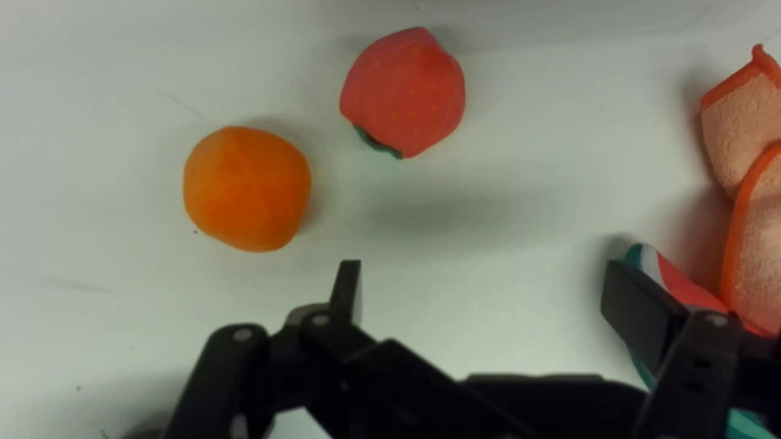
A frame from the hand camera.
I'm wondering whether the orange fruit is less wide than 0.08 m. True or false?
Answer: True.
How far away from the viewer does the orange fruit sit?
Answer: 0.188 m.
